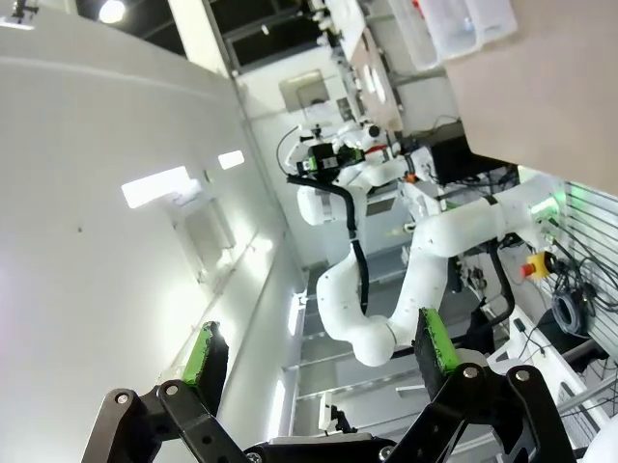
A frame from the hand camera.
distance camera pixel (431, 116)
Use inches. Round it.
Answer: About 117 in from the camera.
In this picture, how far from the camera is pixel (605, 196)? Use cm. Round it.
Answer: Maybe 55 cm.
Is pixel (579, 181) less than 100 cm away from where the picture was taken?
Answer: Yes
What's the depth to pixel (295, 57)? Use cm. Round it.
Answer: 457 cm from the camera.
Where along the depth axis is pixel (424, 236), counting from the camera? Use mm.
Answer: Around 854 mm.
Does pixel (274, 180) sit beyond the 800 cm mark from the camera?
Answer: No
